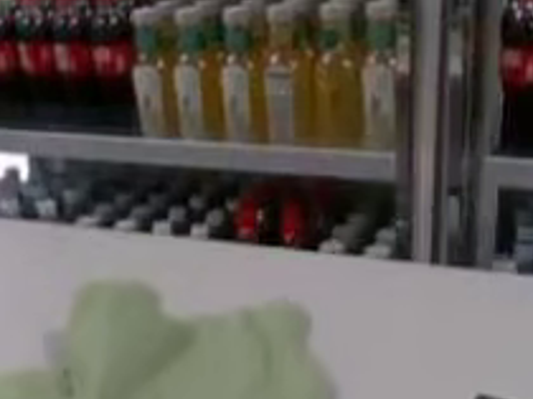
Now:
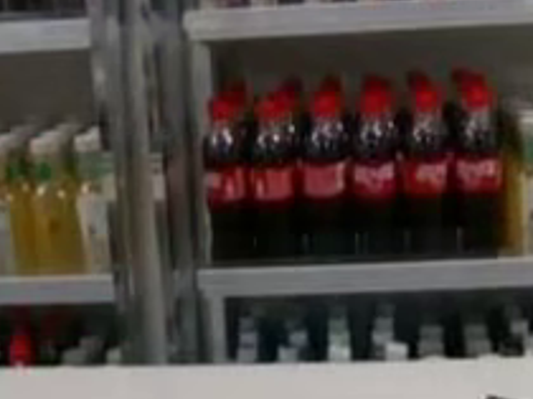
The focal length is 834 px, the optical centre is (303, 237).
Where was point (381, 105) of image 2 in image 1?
out of view
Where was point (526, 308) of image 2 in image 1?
out of view
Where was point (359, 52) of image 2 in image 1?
out of view
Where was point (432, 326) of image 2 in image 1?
out of view
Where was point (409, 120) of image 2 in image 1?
out of view
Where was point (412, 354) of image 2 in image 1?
out of view
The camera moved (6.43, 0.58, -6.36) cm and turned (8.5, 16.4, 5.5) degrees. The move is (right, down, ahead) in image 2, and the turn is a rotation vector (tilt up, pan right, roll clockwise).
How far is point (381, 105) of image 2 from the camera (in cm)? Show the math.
In image 1: out of view, so can't triangulate
Depth: about 116.5 cm
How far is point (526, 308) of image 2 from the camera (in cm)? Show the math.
In image 1: out of view, so can't triangulate
Depth: about 137.2 cm
